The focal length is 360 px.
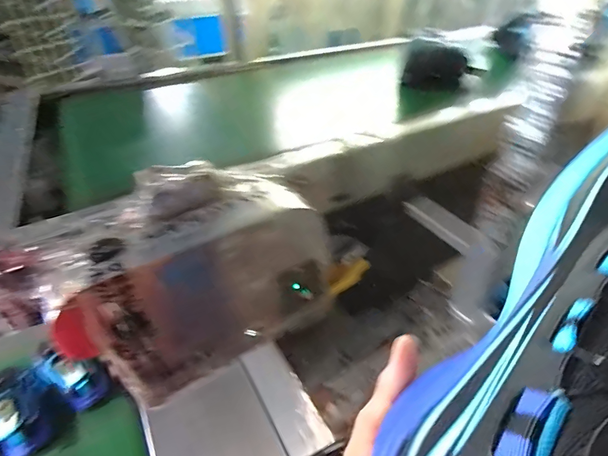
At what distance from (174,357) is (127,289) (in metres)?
0.121

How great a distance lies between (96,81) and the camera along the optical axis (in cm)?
84.5

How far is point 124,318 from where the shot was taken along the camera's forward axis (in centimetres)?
36.7

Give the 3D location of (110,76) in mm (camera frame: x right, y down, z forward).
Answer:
(-419, -332, 835)

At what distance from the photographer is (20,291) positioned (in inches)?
14.95

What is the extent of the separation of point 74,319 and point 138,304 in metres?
0.051

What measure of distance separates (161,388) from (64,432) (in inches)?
26.65

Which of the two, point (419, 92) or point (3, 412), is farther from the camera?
point (3, 412)

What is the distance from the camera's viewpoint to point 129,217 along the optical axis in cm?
38.7

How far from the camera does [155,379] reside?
42.8 centimetres

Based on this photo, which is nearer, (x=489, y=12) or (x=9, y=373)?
(x=9, y=373)

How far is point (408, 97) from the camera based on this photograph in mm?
770

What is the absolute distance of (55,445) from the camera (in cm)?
87.9

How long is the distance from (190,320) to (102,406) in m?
0.710

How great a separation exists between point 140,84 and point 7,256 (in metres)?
0.628

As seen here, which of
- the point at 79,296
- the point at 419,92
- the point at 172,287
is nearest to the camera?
the point at 79,296

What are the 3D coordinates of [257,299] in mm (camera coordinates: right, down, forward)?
(-56, 87, 450)

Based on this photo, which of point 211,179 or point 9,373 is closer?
point 211,179

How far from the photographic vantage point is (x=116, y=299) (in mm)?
352

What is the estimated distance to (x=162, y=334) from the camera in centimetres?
40.5

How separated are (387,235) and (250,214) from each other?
0.294m

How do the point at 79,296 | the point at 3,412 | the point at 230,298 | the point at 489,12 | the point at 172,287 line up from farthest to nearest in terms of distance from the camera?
the point at 489,12, the point at 3,412, the point at 230,298, the point at 172,287, the point at 79,296

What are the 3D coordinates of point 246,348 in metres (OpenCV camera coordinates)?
(-0.072, 0.154, 0.475)
